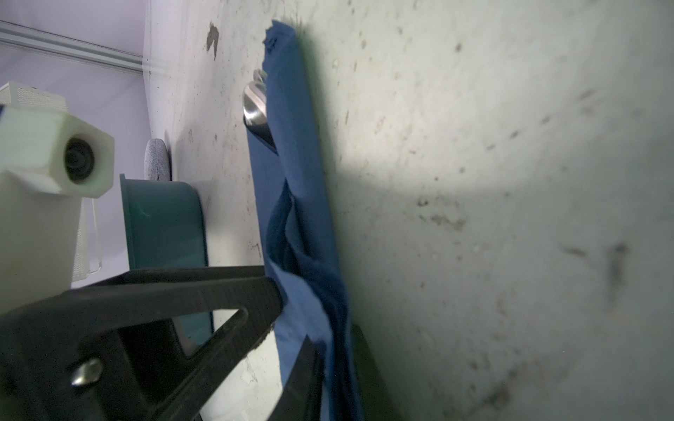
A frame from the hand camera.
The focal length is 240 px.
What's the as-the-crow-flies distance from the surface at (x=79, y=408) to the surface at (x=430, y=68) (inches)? Approximately 6 inches.
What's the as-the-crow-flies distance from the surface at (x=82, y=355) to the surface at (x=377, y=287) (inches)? Approximately 4 inches.
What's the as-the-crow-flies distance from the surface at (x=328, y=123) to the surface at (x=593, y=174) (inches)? Approximately 3 inches.
